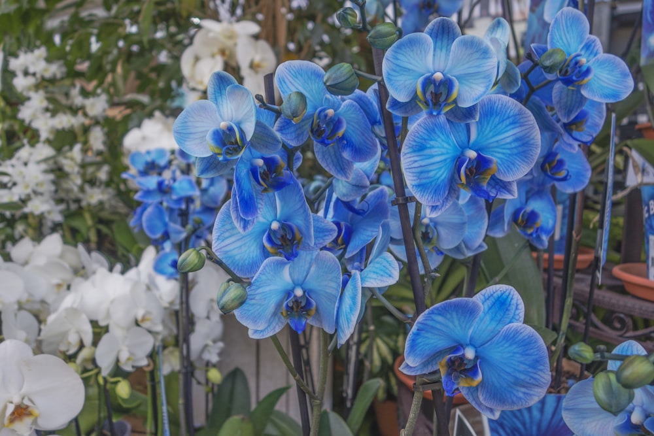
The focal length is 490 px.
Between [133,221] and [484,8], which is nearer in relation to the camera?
[133,221]

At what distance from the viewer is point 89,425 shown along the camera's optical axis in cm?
64

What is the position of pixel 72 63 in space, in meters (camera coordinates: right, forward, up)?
(-0.52, 1.01, 0.32)

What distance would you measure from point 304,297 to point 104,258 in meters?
0.53

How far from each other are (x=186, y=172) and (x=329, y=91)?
39cm

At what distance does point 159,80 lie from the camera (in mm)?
1015

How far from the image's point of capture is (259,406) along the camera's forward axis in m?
0.62

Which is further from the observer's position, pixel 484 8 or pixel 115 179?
pixel 484 8

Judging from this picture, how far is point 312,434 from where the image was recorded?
34 centimetres

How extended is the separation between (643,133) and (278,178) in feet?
2.43

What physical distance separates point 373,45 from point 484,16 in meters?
1.77

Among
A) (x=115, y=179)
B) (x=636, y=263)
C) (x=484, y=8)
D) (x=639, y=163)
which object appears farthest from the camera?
(x=484, y=8)

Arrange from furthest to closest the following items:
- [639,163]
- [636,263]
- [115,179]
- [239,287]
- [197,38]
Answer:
1. [115,179]
2. [197,38]
3. [636,263]
4. [639,163]
5. [239,287]

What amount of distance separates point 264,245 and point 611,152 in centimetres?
27

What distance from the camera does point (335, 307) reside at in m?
0.30

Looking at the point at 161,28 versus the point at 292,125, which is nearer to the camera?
the point at 292,125

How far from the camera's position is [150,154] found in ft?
2.23

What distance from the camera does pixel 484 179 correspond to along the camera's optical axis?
0.29 meters

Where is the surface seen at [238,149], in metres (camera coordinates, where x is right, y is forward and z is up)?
(-0.05, 0.29, 0.04)

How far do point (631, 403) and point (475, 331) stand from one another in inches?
4.2

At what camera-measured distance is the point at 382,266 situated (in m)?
0.30

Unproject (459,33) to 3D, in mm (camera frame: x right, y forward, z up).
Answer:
(79, 297, 111)

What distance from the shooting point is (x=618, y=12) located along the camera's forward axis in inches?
54.7
